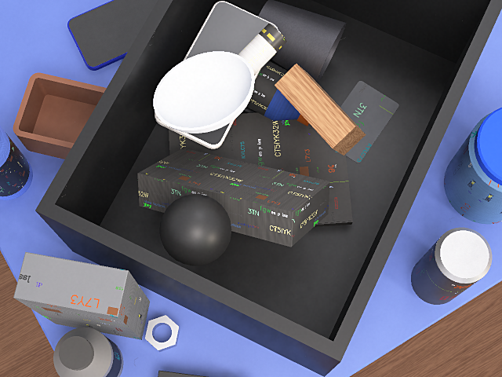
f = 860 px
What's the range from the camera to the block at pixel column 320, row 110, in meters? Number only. 0.847
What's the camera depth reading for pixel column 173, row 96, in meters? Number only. 0.857
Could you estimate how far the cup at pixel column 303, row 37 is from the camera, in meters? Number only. 0.897
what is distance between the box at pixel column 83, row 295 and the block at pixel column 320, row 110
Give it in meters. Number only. 0.290
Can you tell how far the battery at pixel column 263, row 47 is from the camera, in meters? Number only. 0.851
